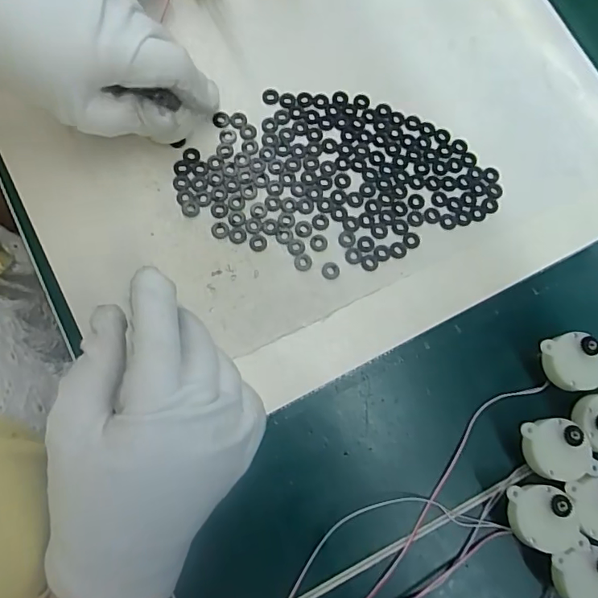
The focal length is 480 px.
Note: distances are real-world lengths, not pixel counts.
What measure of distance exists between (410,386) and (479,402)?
0.041 metres

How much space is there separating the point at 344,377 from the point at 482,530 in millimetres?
113

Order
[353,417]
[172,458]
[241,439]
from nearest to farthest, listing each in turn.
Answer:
[172,458]
[241,439]
[353,417]

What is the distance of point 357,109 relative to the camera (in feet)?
1.041

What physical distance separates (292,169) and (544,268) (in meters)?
0.170

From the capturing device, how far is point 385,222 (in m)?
0.302

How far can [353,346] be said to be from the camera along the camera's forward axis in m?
0.283

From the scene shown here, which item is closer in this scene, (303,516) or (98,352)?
(98,352)

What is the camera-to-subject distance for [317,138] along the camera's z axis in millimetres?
311

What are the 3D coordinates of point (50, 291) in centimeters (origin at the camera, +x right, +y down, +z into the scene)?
(-14.5, -0.4, 27.8)

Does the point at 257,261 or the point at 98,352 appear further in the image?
the point at 257,261

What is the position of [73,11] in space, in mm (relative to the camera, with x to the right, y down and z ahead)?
(-105, -134, 226)

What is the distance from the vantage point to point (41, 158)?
0.296m

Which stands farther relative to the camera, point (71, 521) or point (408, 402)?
point (408, 402)

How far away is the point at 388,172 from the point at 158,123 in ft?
0.467

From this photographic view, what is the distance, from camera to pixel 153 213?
29.4 cm

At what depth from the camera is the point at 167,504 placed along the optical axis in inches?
8.45

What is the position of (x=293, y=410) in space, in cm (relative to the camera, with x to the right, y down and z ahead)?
(-0.3, 6.4, 27.5)

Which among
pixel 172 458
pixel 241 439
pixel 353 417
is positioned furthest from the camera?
pixel 353 417

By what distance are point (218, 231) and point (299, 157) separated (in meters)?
0.070

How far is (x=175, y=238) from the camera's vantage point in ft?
0.954

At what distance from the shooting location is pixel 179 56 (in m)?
0.258

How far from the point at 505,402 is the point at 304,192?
0.174 metres
